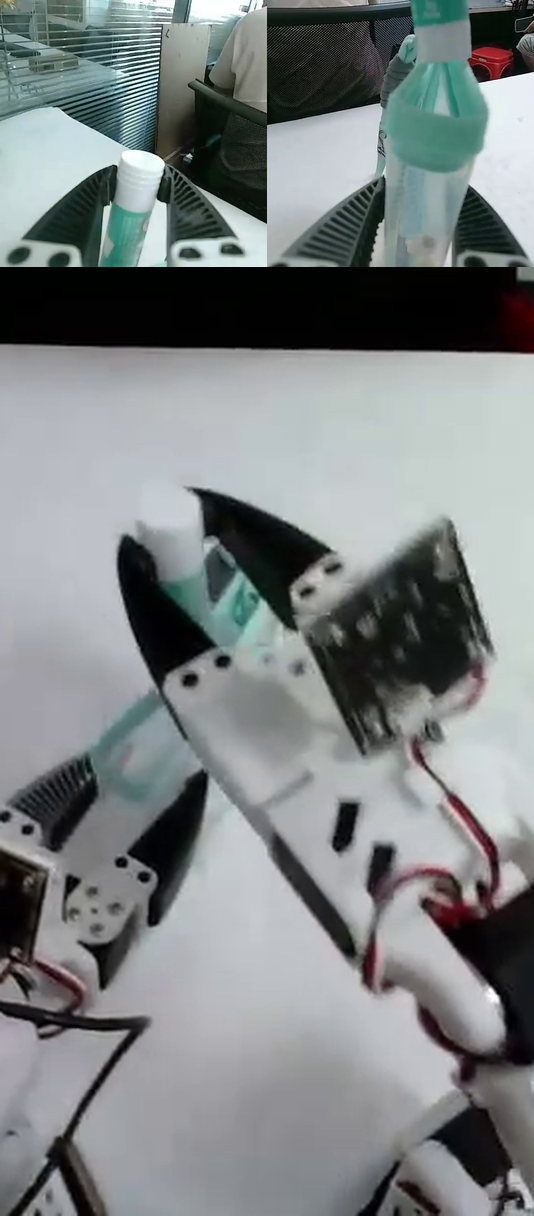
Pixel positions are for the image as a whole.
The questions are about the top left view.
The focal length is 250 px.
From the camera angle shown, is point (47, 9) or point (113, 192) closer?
point (113, 192)

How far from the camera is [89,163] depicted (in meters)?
0.501

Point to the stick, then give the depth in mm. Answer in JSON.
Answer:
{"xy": [128, 217], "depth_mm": 129}

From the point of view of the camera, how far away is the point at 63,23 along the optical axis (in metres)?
0.691

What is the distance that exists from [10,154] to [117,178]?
439 millimetres

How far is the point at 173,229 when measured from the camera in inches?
3.52

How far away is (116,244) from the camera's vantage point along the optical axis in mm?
137

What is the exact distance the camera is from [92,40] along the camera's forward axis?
30.61 inches

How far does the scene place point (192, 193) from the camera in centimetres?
10.9

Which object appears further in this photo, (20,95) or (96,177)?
(20,95)

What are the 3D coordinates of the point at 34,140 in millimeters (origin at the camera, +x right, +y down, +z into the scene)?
(-210, 16, 542)

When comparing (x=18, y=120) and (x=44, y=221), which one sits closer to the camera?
(x=44, y=221)

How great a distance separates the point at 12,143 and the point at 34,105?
220mm

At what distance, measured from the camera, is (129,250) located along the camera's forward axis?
0.137 meters

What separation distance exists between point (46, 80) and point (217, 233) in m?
0.711

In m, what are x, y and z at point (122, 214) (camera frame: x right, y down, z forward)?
(-0.005, 0.041, 0.129)

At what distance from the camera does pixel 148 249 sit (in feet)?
1.215

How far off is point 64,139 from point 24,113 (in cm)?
15.0
